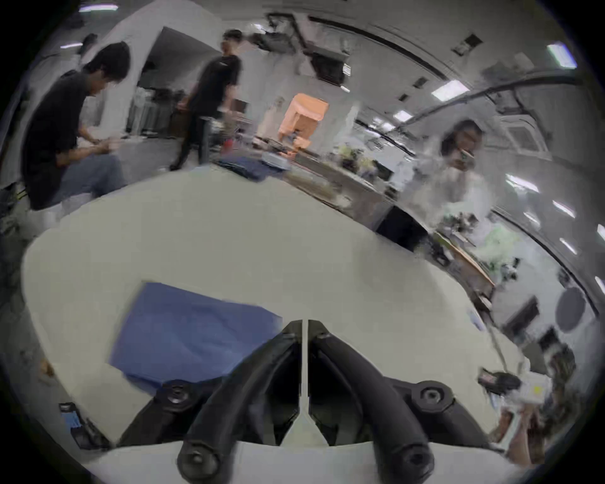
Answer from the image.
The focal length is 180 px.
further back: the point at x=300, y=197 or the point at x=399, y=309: The point at x=300, y=197.
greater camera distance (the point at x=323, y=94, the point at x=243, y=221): The point at x=323, y=94.
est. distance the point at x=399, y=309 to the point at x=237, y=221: 25 inches.
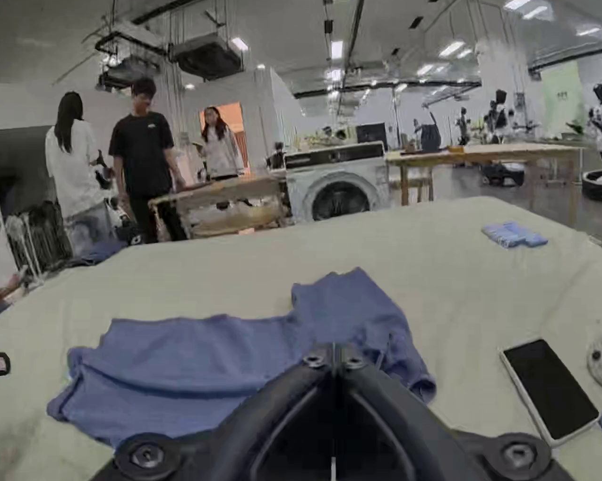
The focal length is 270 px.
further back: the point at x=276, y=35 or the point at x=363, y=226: The point at x=276, y=35.
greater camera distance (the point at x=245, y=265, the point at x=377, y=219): The point at x=377, y=219.
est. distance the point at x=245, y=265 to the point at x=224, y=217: 60 inches.
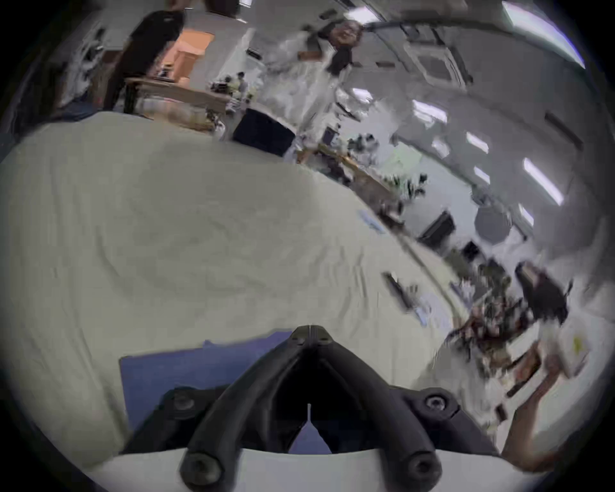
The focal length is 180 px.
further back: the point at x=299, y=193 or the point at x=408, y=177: The point at x=408, y=177.
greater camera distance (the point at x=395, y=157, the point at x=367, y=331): The point at x=395, y=157.
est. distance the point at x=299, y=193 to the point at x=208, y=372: 26 inches.
